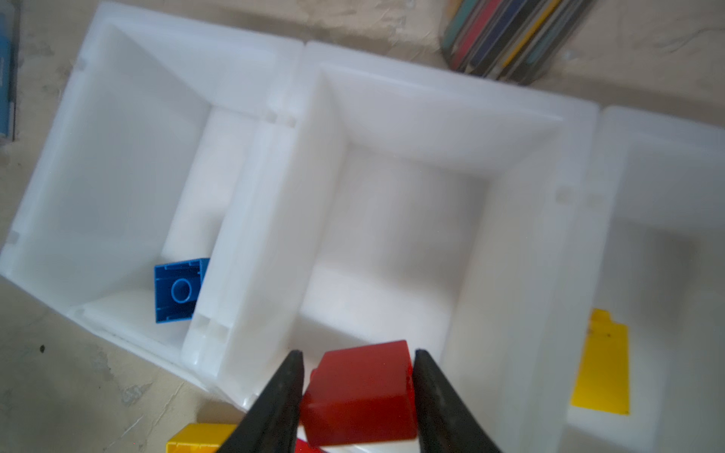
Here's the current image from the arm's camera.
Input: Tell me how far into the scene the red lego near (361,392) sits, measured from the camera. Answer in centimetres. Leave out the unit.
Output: 8.3
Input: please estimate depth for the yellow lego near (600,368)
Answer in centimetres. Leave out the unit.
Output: 12.2
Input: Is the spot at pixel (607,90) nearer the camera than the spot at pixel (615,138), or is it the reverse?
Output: spot at pixel (615,138)
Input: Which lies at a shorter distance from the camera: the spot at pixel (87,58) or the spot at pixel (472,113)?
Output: spot at pixel (472,113)
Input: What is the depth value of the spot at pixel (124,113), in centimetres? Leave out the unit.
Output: 15.0
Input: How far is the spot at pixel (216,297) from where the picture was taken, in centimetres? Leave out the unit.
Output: 10.8
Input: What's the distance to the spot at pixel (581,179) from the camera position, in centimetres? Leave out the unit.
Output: 9.3
